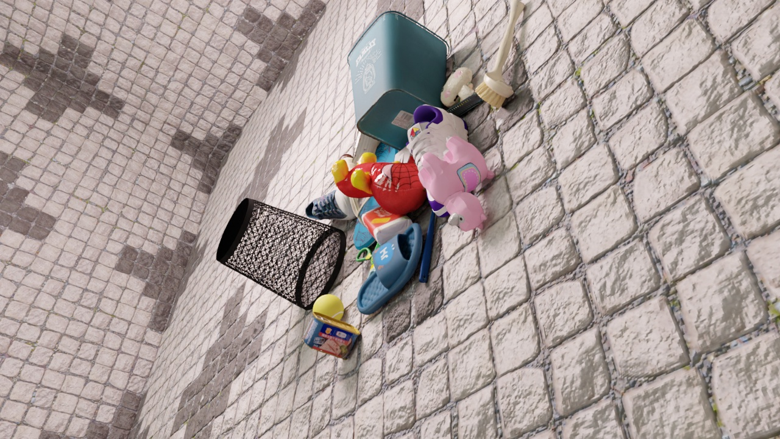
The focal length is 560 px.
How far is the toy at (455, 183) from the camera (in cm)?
91.7
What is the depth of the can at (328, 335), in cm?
107.5
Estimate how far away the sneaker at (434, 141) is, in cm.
102.5
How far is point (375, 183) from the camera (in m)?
1.067
